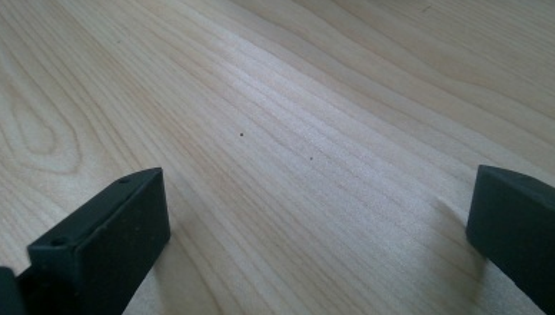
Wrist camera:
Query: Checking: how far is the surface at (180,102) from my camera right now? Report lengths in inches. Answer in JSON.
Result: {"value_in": 5.5}
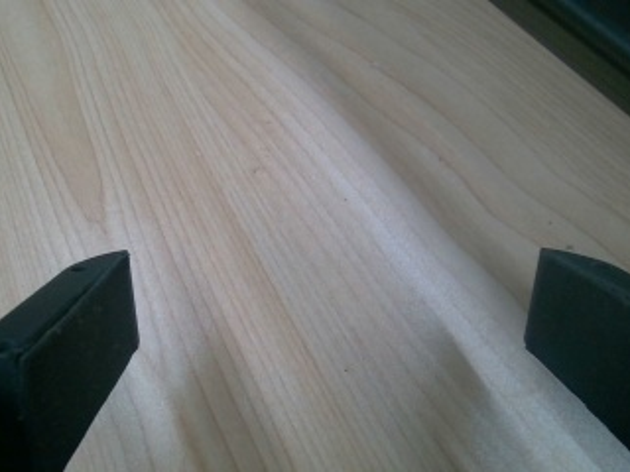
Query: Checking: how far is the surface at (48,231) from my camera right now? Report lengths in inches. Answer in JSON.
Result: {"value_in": 5.8}
